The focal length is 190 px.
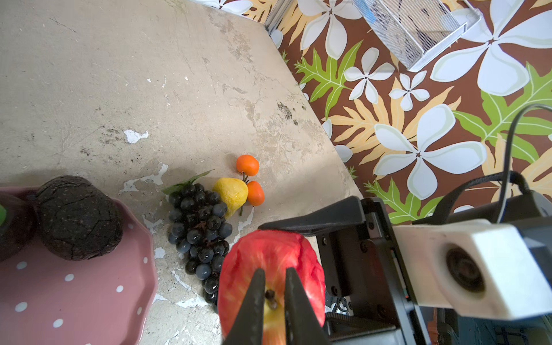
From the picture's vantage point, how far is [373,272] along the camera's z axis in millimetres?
142

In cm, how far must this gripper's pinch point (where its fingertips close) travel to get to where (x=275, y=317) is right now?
2.1

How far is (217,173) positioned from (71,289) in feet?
0.696

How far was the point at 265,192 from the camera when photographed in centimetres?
40.0

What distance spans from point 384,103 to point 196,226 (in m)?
0.622

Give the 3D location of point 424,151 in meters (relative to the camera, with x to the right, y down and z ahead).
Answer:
(0.442, -0.054, 0.569)

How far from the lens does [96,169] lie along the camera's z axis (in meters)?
0.243

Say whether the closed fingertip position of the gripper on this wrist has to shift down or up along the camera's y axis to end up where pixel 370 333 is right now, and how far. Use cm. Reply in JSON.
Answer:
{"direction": "down", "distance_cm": 4.5}

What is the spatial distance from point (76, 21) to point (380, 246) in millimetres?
494

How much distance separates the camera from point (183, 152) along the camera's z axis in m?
0.323

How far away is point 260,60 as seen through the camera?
0.594 meters

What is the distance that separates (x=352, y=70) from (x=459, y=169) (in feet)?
1.336

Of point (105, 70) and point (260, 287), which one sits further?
point (105, 70)

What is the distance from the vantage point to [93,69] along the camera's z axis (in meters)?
0.287

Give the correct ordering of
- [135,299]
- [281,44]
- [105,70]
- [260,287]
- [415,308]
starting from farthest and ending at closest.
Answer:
[281,44] > [105,70] > [135,299] > [415,308] > [260,287]

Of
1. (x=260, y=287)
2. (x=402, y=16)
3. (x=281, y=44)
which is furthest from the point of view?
(x=281, y=44)

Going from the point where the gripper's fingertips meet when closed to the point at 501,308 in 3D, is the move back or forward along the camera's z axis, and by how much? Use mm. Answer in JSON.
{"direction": "back", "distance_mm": 18}

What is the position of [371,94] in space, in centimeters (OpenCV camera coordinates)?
(30.9, -22.8, 61.8)

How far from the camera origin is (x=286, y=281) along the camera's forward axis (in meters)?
0.086

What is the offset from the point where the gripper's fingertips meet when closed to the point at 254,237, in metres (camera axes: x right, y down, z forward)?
(-0.013, -0.012, 0.025)

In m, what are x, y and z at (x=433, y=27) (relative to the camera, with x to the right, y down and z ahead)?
(0.398, -0.335, 0.484)

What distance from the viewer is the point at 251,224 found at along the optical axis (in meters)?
0.351

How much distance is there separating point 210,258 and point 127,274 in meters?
0.089

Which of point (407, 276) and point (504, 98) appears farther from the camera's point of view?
point (504, 98)

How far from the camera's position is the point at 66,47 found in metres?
0.277

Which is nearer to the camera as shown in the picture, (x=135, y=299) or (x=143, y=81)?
(x=135, y=299)

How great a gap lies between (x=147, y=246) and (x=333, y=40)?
0.729m
